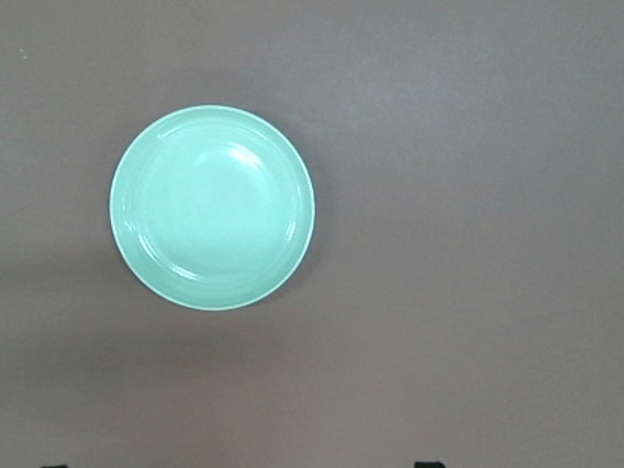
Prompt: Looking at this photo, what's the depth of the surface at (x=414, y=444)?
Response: 62.2 cm, roughly.

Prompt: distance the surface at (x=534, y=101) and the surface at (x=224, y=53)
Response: They're about 30.6 cm apart.

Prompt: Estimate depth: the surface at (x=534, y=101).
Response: It's roughly 58.4 cm from the lens.

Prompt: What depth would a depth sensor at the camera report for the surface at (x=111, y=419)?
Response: Approximately 60.4 cm.

